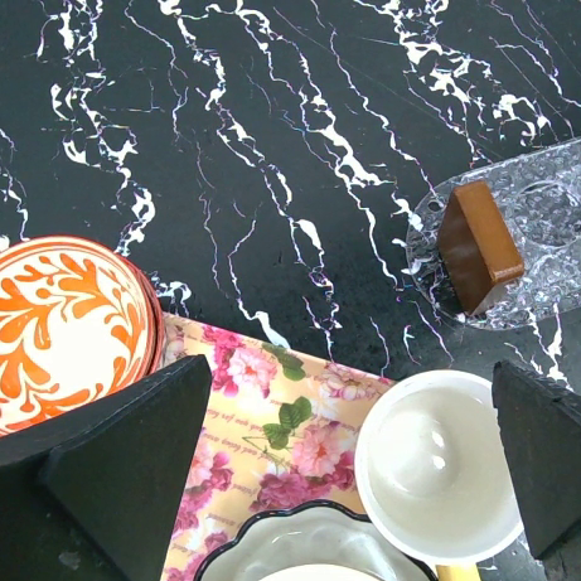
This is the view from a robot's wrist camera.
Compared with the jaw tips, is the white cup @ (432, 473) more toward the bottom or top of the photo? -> bottom
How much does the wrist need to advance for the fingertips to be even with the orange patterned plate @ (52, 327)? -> 10.4 cm
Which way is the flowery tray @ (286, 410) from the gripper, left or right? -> left
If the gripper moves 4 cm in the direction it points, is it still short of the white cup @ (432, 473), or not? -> nope
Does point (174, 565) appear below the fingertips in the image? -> yep
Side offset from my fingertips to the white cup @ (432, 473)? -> right 4.7 cm
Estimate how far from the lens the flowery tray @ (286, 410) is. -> 31.8 cm
